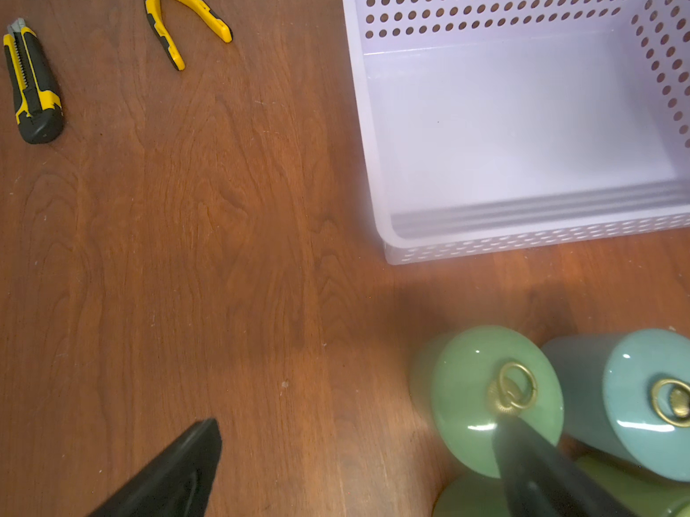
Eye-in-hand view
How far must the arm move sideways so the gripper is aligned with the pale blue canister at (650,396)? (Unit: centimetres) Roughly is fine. right: 17 centimeters
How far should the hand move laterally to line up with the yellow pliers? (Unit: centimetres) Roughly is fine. left: 16 centimeters
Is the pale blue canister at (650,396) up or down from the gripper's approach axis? down
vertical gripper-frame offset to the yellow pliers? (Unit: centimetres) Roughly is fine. up: 15 centimeters
